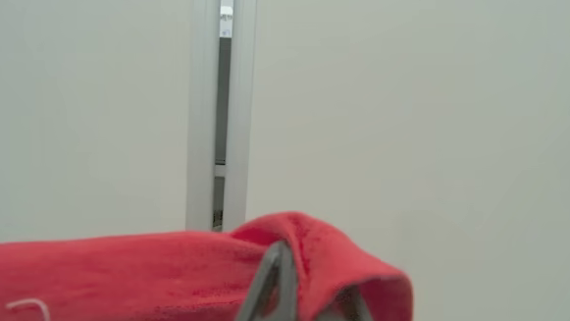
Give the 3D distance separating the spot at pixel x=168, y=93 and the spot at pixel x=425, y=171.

14.7 inches

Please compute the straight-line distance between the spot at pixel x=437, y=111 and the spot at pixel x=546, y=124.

5.8 inches

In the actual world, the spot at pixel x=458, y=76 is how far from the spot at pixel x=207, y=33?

13.7 inches

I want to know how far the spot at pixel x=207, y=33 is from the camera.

27.6 inches

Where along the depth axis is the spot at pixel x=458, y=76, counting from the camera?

26.5 inches

